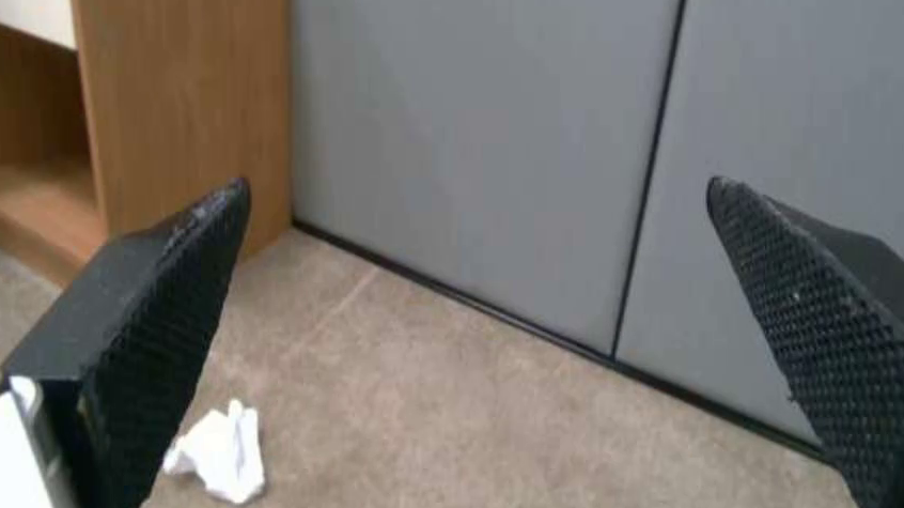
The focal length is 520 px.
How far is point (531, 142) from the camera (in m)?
0.688
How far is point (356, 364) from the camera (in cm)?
69.0
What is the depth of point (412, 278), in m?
0.858
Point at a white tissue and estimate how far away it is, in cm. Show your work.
Position in the image: (219, 449)
Edges: (189, 430), (262, 466)
Apparent size = sqrt((262 - 189)^2 + (466 - 430)^2) = 81 px
True size: about 8.8 cm
Depth = focal length * true size / apparent size = 520 * 8.8 / 81 = 56.5 cm
